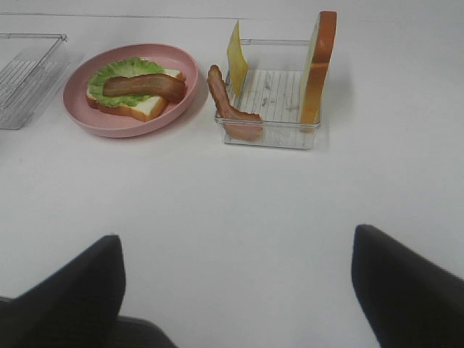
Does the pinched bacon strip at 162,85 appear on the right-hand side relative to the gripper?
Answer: no
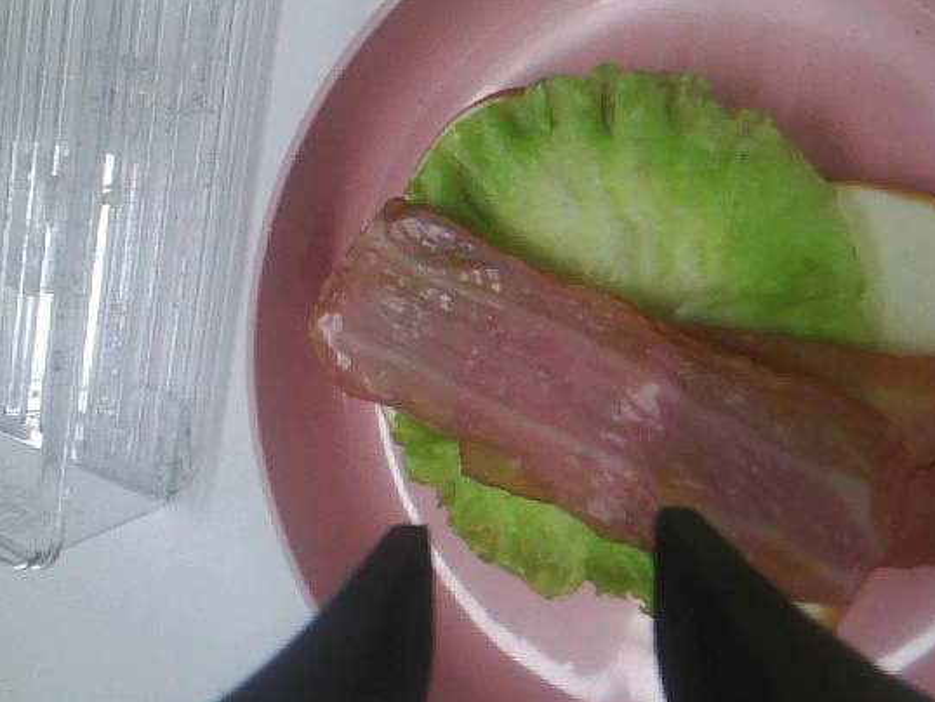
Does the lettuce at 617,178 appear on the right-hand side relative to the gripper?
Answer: yes
